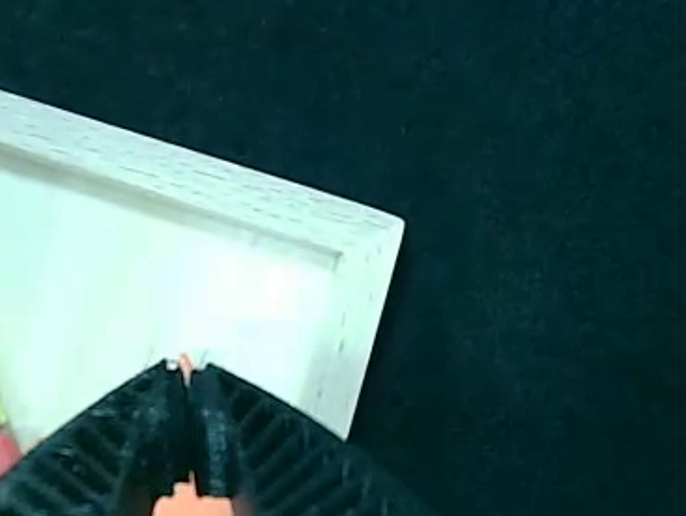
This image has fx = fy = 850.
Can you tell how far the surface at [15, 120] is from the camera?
about 6.5 inches
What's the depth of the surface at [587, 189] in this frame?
about 7.4 inches
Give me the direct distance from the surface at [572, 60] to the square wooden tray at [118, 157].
about 4.0 inches
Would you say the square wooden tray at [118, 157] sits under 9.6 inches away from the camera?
yes
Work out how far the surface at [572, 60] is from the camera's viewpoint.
about 7.6 inches
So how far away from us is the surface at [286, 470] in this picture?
about 4.3 inches
